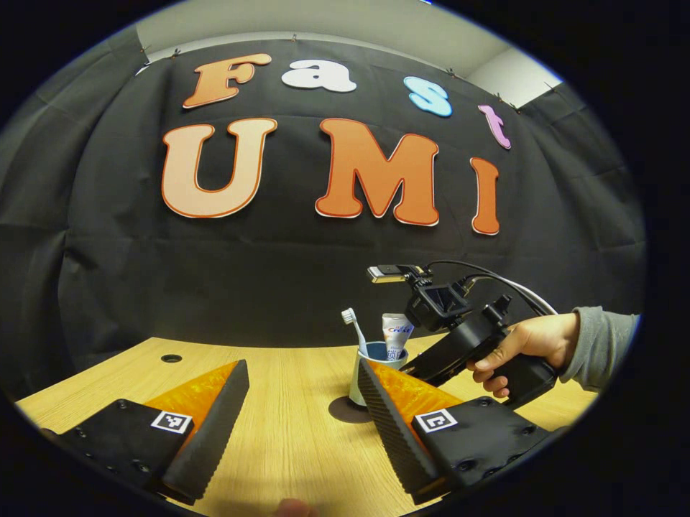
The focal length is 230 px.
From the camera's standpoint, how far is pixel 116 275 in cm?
40.3

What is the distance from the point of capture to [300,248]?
567mm

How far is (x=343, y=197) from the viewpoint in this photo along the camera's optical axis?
0.581m

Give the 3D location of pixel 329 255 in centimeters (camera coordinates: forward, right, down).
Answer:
(59.2, -3.9, -1.0)

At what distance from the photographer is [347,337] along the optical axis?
0.657 meters

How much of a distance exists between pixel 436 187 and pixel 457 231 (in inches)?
7.01

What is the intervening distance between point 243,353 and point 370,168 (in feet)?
2.263

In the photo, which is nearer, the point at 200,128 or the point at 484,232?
the point at 200,128

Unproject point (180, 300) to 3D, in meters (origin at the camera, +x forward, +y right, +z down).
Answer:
(0.487, -0.434, 0.128)

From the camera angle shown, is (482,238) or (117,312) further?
(482,238)

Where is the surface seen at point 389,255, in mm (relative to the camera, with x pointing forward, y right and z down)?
(646, 127, -11)

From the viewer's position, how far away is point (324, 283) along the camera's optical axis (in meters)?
0.600

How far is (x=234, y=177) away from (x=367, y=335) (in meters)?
0.635

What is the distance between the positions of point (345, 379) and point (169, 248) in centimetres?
59.2

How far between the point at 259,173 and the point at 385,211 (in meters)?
0.355

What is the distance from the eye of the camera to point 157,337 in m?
0.495

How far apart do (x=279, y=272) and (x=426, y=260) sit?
1.440ft

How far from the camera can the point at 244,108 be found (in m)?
0.469

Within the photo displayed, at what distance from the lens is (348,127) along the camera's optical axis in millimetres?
565

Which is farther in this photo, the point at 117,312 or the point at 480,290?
the point at 480,290

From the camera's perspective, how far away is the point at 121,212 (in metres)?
0.385
